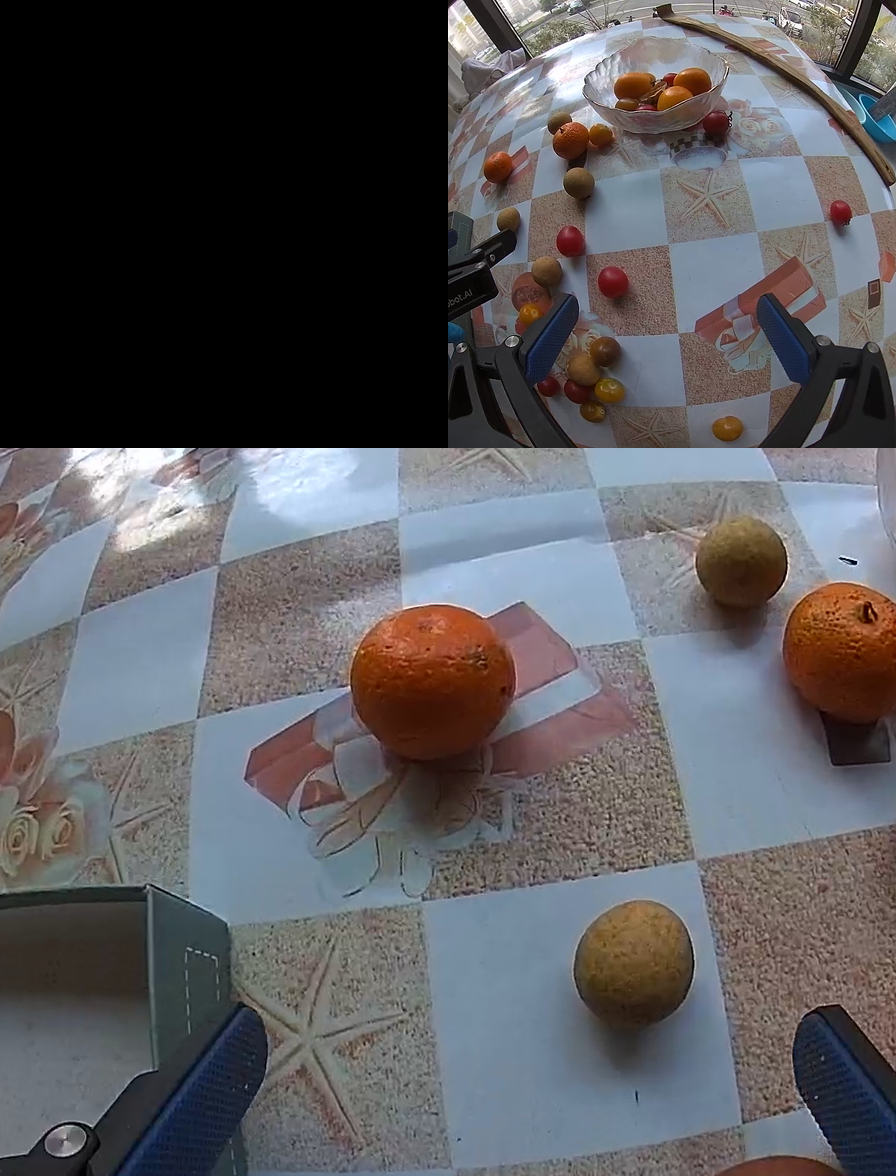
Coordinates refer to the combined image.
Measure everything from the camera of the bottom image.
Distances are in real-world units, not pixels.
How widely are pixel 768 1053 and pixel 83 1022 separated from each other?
179mm

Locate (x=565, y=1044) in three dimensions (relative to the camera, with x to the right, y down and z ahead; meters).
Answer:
(0.025, 0.052, 0.132)

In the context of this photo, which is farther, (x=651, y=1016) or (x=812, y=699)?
(x=812, y=699)

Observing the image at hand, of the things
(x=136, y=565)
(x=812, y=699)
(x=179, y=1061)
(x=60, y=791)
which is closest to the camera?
(x=179, y=1061)

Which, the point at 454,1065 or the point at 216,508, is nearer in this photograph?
the point at 454,1065

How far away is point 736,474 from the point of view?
18.0cm

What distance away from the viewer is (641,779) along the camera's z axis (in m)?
0.150

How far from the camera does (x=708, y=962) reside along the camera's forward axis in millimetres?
132

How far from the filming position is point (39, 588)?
0.231 m

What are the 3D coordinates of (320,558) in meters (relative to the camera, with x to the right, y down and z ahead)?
(-0.044, -0.083, 0.196)

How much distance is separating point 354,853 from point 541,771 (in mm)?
51

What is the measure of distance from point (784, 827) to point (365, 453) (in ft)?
0.644

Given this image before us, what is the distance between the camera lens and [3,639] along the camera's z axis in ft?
0.737

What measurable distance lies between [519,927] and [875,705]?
10.4 centimetres

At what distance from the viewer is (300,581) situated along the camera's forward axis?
0.637 ft

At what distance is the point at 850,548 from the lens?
0.163 metres

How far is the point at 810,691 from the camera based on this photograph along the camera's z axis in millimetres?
137

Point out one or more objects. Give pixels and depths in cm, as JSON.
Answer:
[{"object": "grey open box", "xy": [8, 1007], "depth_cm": 15.9}]
